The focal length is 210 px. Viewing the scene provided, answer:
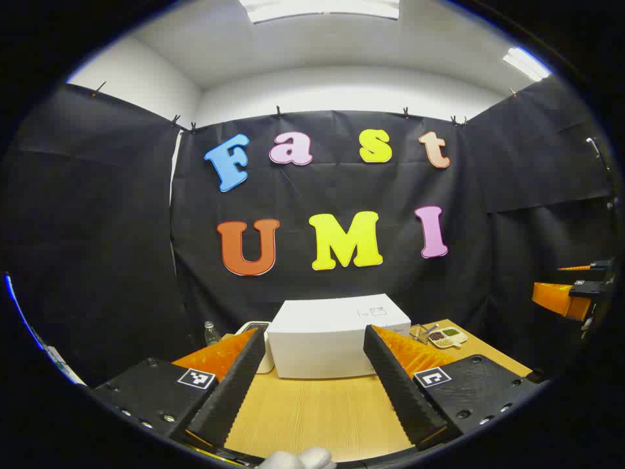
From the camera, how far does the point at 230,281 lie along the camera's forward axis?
0.907 metres

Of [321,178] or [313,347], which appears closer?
[313,347]

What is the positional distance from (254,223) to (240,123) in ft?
2.220

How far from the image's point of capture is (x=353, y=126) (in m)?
0.986

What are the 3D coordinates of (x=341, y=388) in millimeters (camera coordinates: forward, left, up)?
(445, -80, -510)

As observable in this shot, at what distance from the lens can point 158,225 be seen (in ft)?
2.557

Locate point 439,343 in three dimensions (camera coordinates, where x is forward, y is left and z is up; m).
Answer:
(0.567, -0.471, -0.461)

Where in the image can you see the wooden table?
(320,411)

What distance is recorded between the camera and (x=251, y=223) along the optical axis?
0.947m

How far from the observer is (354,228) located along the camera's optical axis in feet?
3.148

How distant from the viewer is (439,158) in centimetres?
94.5

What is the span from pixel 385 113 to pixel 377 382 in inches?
57.00

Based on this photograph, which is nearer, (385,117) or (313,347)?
(313,347)

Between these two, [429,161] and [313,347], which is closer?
[313,347]

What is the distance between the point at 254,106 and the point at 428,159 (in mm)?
1084

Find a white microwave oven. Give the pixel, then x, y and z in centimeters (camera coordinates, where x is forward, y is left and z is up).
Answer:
(331,342), at (47.5, -4.7, -31.9)

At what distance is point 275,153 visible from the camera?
97.1cm

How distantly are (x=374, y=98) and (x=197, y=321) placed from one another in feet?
5.862

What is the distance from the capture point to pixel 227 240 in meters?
0.927
